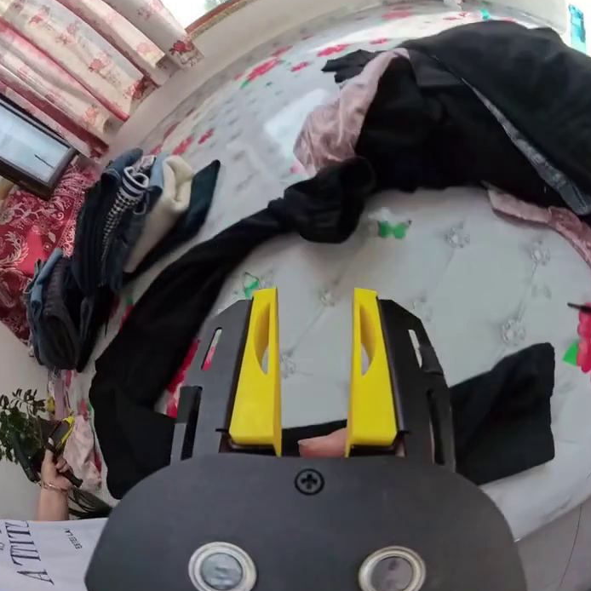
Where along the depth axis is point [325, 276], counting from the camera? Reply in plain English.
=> The distance from the camera to point [325, 276] is 485 mm.
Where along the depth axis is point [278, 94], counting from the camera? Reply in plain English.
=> The distance from the camera to point [278, 94] is 907 mm.
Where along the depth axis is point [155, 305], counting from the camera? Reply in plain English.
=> The distance from the camera to point [155, 305] is 658 mm.
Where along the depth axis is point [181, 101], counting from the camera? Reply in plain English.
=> The distance from the camera to point [181, 101] is 1586 mm.
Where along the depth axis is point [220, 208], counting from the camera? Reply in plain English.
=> The distance from the camera to point [220, 208] is 754 mm.
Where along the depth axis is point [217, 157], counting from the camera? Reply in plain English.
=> The distance from the camera to point [217, 157] is 912 mm.
